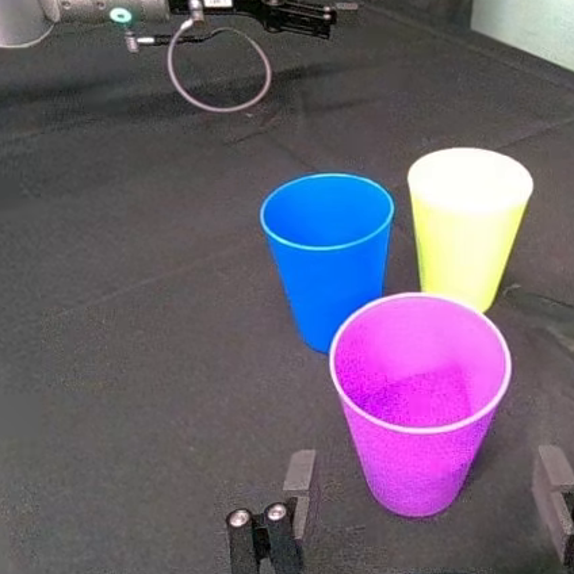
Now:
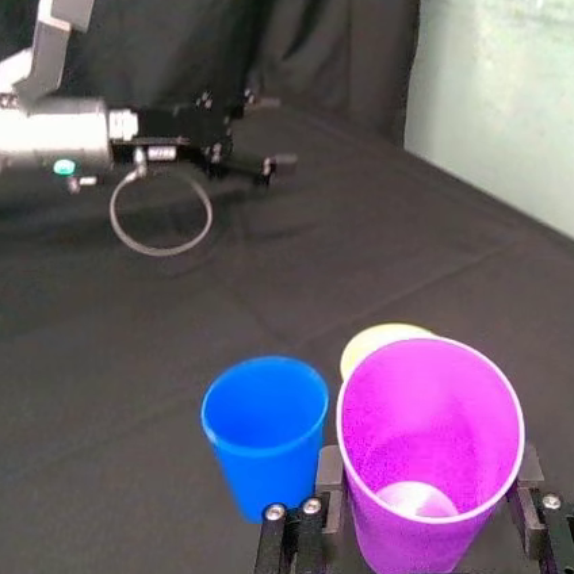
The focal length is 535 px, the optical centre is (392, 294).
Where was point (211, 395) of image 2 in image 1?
[271, 201]
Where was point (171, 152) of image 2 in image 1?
out of view
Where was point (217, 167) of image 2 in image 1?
[274, 11]
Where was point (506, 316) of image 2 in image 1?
out of view
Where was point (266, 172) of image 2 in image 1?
[325, 18]
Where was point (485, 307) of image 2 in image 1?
[562, 169]
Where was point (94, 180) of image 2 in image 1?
[152, 40]
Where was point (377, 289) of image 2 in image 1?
hidden
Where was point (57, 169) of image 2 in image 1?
[114, 16]
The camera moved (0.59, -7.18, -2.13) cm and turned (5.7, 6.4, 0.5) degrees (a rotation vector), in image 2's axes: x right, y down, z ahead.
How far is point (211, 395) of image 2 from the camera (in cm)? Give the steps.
In image 1: (271, 201)
Lens distortion: small
Corrected for the turn = (271, 201) rotated by (-5.7, -6.4, -0.5) degrees = (208, 254)
Parallax in y = 254 − 395 = -141 px
Pixels from centre = 254 − 294 = -40 px
Depth = (focal length × move down − pixels from centre × move ahead) ÷ parallax = (535 × (-7.18) − (-40) × (-2.13)) ÷ (-141) = (-3841.3 − 85.2) ÷ (-141) = -3926.5 ÷ (-141) = 27.8 cm
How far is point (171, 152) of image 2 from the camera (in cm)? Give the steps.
In image 1: out of view, so can't triangulate
Estimated depth ≈ 44.5 cm
